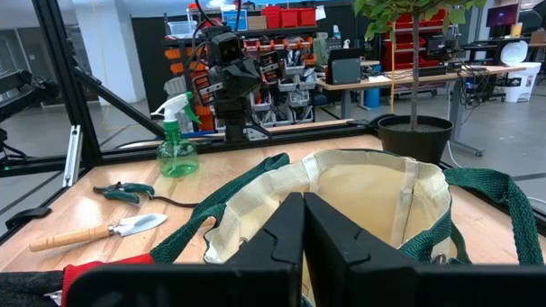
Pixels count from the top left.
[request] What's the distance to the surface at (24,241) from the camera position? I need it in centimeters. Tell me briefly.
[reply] From the viewpoint of this photo, the surface at (24,241) is 43.3cm away.
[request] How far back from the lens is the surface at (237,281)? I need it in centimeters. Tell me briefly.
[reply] Measured from the camera, the surface at (237,281) is 3.5cm away.
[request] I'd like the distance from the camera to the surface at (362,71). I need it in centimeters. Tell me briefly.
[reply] The surface at (362,71) has a depth from the camera of 253.7cm.
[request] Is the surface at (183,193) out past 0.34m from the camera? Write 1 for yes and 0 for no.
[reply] 1
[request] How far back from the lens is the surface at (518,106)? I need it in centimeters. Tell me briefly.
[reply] The depth of the surface at (518,106) is 404.6cm.
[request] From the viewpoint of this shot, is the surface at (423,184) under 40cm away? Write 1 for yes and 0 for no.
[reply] 1
